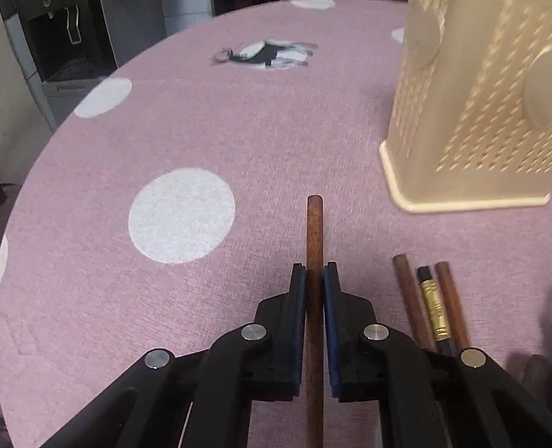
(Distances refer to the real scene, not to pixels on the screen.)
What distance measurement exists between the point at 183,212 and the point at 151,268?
40mm

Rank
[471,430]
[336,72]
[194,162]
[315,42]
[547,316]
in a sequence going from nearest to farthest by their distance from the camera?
[471,430]
[547,316]
[194,162]
[336,72]
[315,42]

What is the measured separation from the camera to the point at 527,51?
3.05 inches

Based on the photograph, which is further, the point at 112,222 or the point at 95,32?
the point at 95,32

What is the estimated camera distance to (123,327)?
0.479 feet

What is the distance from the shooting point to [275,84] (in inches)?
10.08

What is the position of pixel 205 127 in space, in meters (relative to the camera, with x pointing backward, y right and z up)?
(-0.228, -0.056, 0.073)

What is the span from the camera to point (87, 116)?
0.255m

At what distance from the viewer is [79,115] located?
257 millimetres

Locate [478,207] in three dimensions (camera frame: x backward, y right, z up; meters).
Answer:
(-0.167, 0.127, 0.008)

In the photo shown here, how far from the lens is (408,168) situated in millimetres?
157

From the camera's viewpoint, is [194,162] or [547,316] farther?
[194,162]

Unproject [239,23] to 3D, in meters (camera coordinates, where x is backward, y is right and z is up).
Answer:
(-0.349, -0.055, 0.260)

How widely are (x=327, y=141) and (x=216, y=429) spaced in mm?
195

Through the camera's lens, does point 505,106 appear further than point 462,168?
No

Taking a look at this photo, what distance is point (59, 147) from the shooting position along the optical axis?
23.2 centimetres

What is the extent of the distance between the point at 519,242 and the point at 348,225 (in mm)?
114

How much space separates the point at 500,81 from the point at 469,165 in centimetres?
5.7

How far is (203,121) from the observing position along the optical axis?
9.16 inches

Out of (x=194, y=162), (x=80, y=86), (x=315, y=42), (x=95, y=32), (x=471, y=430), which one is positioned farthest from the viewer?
(x=80, y=86)

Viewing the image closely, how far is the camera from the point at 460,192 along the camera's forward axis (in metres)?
0.160

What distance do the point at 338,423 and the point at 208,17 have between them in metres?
0.916

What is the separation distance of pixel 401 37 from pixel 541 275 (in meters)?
0.318
